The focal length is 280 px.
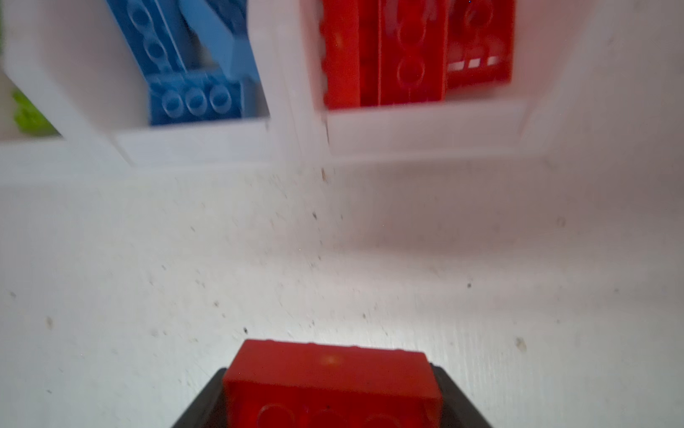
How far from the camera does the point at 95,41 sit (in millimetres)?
143

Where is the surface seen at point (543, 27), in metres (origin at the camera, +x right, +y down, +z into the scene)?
(0.088, -0.076, 0.132)

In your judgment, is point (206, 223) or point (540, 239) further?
point (206, 223)

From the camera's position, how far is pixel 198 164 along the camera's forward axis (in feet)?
0.525

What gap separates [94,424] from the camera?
0.203 m

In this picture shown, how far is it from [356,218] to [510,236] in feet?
0.302

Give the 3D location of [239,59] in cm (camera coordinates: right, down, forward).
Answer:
(-5.6, -7.8, 15.0)

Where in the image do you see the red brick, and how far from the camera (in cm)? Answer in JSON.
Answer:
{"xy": [329, 408], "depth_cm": 8.1}

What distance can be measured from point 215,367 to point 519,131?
22.9 centimetres

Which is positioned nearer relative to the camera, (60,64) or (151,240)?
(60,64)

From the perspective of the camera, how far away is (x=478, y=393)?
17.5 centimetres

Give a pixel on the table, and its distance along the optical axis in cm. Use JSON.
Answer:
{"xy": [329, 256], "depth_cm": 18.6}

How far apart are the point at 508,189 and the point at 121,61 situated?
0.239 m

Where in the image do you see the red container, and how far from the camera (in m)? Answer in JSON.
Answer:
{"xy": [415, 134], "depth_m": 0.142}

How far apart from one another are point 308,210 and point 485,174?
0.365 feet

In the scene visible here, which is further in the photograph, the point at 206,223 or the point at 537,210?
the point at 206,223

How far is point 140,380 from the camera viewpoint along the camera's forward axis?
200 millimetres

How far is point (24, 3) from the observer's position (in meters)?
0.121

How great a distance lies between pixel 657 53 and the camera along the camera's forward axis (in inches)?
6.58

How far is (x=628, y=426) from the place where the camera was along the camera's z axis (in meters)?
0.166
